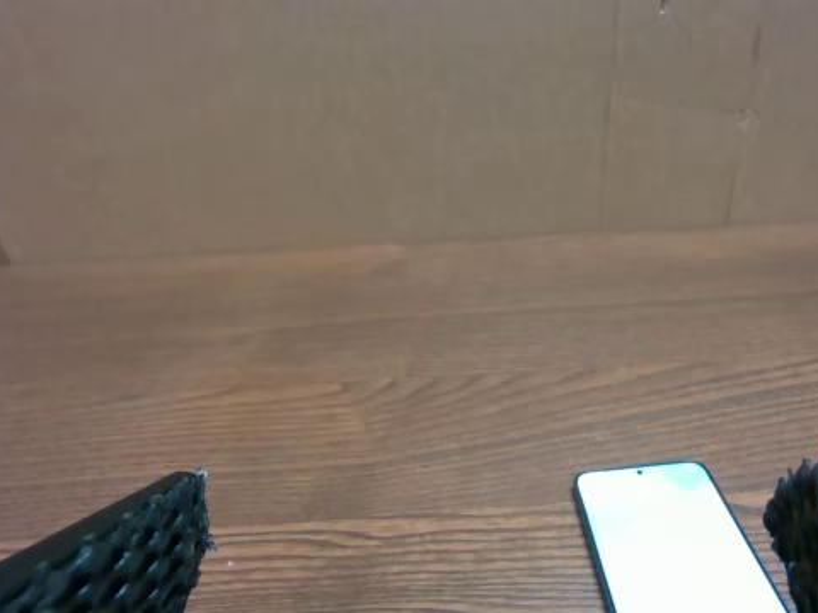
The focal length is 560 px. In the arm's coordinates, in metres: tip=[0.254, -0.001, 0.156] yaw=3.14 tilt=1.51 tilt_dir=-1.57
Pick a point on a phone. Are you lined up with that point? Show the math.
Phone: at (675, 559)
Where the gripper would land, going straight down: below the image
Error right in the image ≈ 0.092 m
Error up in the image ≈ 0.102 m
Image right, in the arm's axes = (cos(yaw), sin(yaw)) = (cos(3.14), sin(3.14)) = (-1.000, 0.002)
Image up, in the arm's axes = (-sin(yaw), cos(yaw)) = (-0.002, -1.000)
Move = error right × image right + error up × image up = 0.092 × (-1.000, 0.002) + 0.102 × (-0.002, -1.000) = (-0.092, -0.102) m
Target = tip + move = (0.254, -0.001) + (-0.092, -0.102) = (0.162, -0.103) m
Distance to move = √((-0.092)² + (-0.102)²) = 0.137 m
Lined up (within 0.02 m)? 0.137 ≥ 0.02, so no
